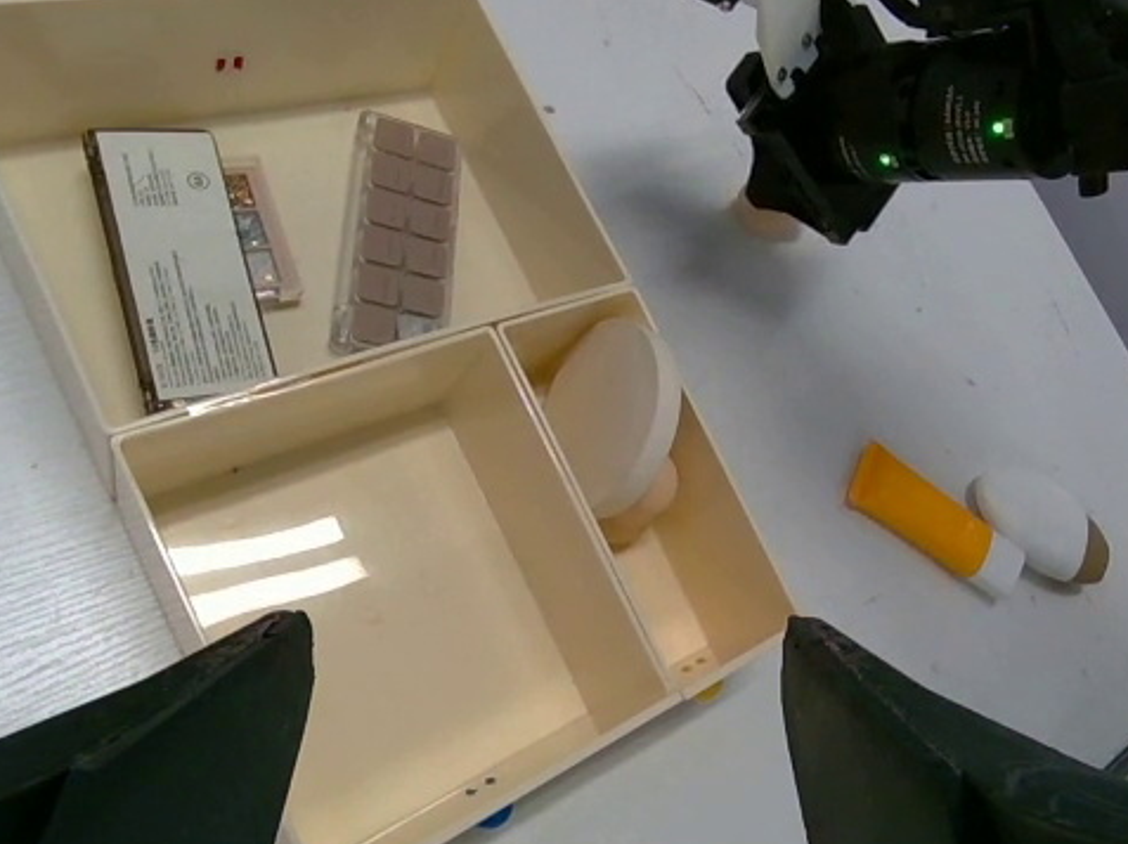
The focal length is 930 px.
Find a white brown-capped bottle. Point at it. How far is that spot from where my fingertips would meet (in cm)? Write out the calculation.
Where the fingertips would meet: pixel (542, 634), depth ≈ 14.9 cm
White brown-capped bottle: pixel (1044, 528), depth ≈ 55.4 cm
Forward = object depth - fingertip depth = 55.4 - 14.9 = 40.5 cm
Right of the fingertips ≈ 28.6 cm
Down from the fingertips ≈ -1.7 cm
Total distance = √(forward² + right² + down²) = √(40.5² + 28.6² + (-1.7)²) = 49.6 cm
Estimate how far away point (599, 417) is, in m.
0.406
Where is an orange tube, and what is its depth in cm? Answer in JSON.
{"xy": [921, 511], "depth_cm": 52.5}
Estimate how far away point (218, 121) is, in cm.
42.3
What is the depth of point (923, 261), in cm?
61.7
